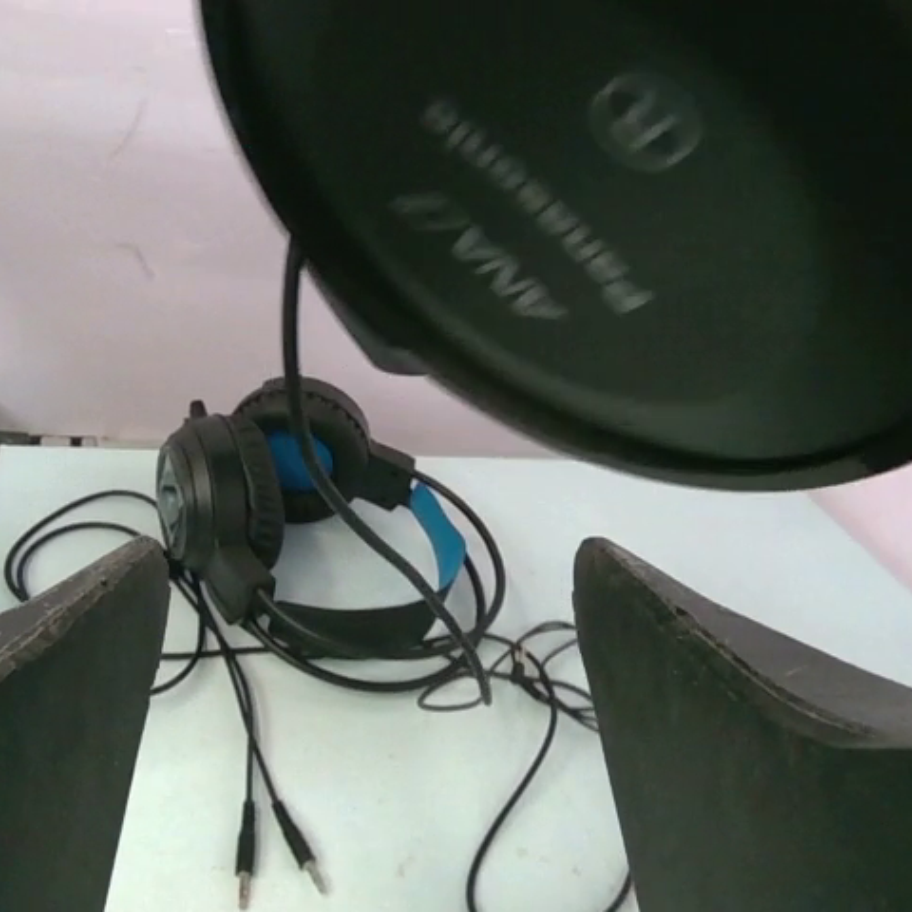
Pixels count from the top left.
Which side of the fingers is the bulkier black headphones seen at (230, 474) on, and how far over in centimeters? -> 7.7 centimetres left
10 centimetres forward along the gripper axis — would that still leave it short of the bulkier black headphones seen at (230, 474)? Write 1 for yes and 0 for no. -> 1
